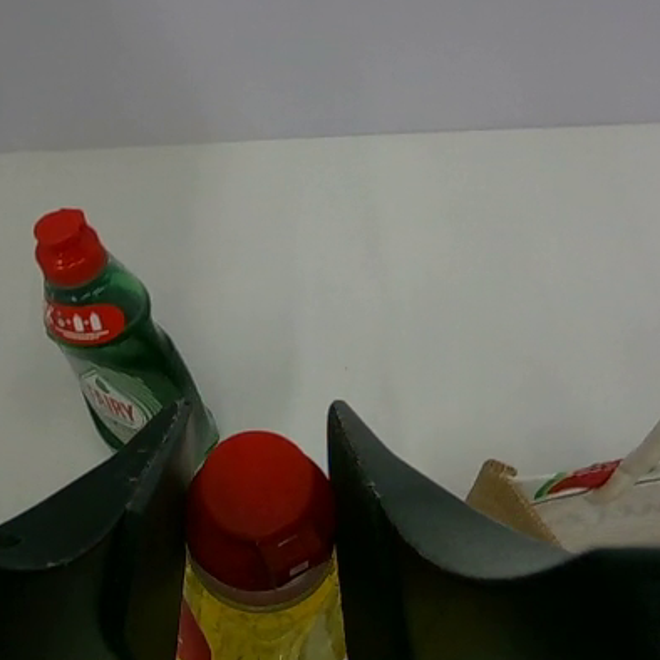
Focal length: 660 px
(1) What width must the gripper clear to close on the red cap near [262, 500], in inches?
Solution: Roughly 1.0 inches.
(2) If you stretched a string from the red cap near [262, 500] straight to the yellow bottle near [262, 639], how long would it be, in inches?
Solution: Roughly 1.6 inches.
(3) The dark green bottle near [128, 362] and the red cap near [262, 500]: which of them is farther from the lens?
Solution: The dark green bottle.
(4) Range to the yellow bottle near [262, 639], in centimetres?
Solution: Roughly 13.5 centimetres.
